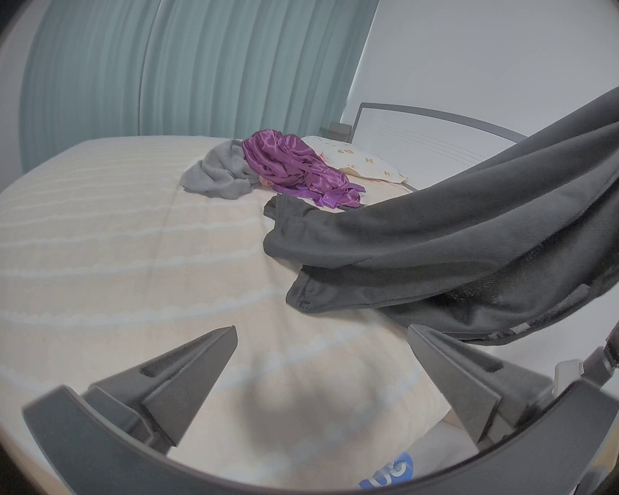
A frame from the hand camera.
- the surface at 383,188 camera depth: 77.7 cm.
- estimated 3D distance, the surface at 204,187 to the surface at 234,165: 8.0 cm.
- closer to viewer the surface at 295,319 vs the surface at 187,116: The surface at 295,319.
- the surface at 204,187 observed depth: 35.1 cm.
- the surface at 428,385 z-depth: 15.0 cm.
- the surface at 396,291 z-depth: 15.0 cm.
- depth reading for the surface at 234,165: 37.4 cm.
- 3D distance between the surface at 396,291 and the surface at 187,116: 171.9 cm.
